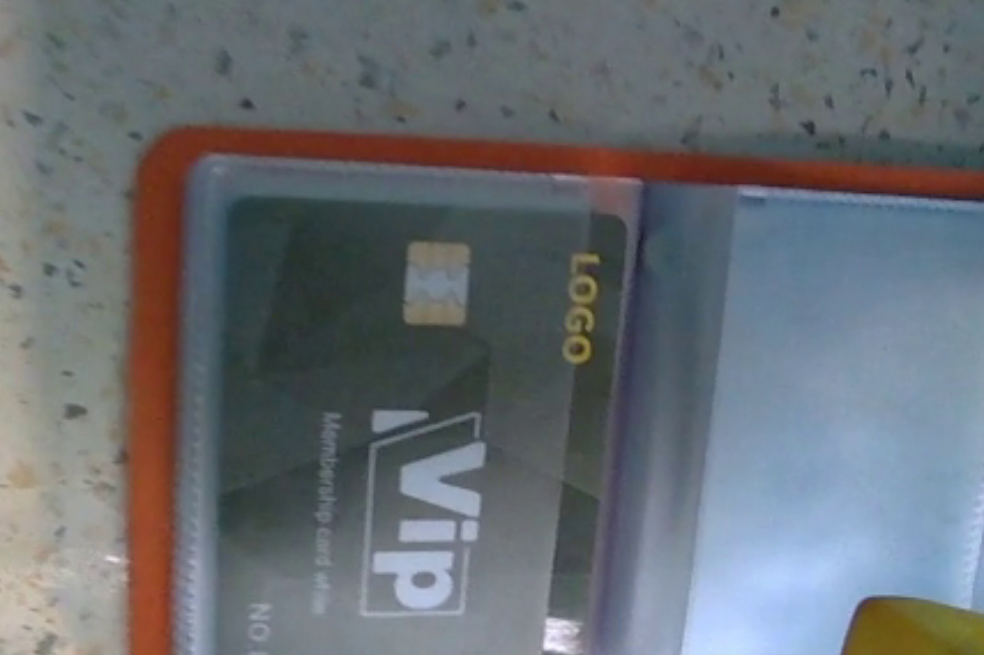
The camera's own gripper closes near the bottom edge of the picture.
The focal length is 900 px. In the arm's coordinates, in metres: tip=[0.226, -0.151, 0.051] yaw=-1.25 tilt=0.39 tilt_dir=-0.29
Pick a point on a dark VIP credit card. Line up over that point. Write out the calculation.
Dark VIP credit card: pixel (406, 499)
Going straight down, the gripper lands at: (343, 526)
Gap right in the image ≈ 0.009 m
Gap up in the image ≈ 0.003 m
Image right, in the arm's axes = (cos(yaw), sin(yaw)) = (cos(-1.25), sin(-1.25)) = (0.315, -0.949)
Image up, in the arm's axes = (-sin(yaw), cos(yaw)) = (0.949, 0.315)
Move = gap right × image right + gap up × image up = 0.009 × (0.315, -0.949) + 0.003 × (0.949, 0.315) = (0.006, -0.008) m
Goal = tip + move = (0.226, -0.151) + (0.006, -0.008) = (0.232, -0.159) m
Length of the move = √(0.006² + (-0.008)²) = 0.010 m
Already lined up (within 0.02 m)? 0.010 < 0.02, so yes
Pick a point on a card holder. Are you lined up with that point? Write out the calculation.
Card holder: pixel (614, 478)
Going straight down, the gripper lands at: (343, 526)
Gap right in the image ≈ 0.039 m
Gap up in the image ≈ 0.004 m
Image right, in the arm's axes = (cos(yaw), sin(yaw)) = (cos(-1.25), sin(-1.25)) = (0.315, -0.949)
Image up, in the arm's axes = (-sin(yaw), cos(yaw)) = (0.949, 0.315)
Move = gap right × image right + gap up × image up = 0.039 × (0.315, -0.949) + 0.004 × (0.949, 0.315) = (0.016, -0.036) m
Goal = tip + move = (0.226, -0.151) + (0.016, -0.036) = (0.242, -0.187) m
Length of the move = √(0.016² + (-0.036)²) = 0.039 m
Lined up (within 0.02 m)? 0.039 ≥ 0.02, so no
